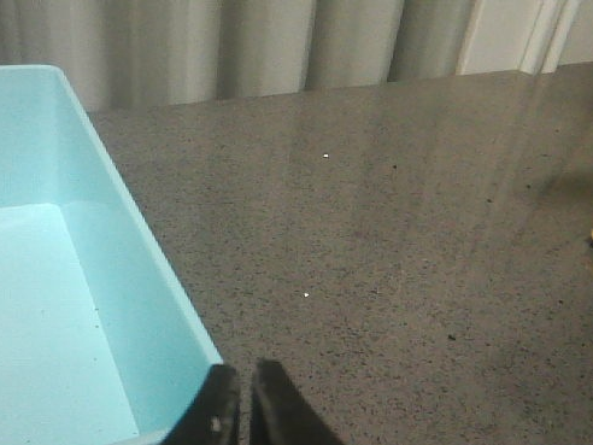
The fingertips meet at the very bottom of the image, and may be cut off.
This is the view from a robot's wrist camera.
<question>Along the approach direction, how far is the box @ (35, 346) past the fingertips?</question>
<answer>18.7 centimeters</answer>
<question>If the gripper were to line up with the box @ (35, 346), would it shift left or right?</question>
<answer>left</answer>
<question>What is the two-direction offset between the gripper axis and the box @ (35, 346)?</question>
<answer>10.8 centimeters left, 8.0 centimeters down</answer>
